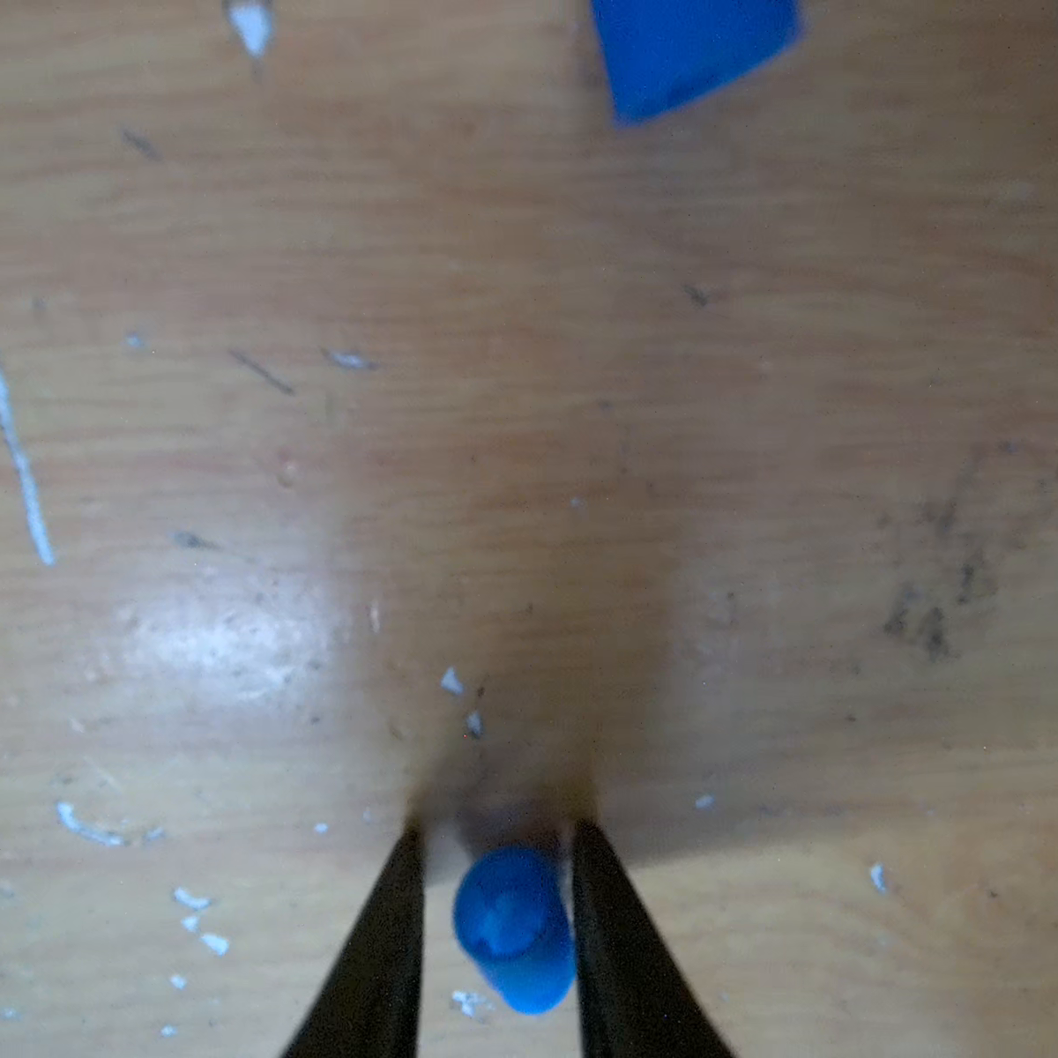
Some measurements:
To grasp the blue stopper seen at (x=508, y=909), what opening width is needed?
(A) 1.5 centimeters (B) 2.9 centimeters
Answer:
A
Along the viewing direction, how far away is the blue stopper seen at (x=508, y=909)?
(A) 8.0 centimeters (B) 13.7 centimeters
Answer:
A
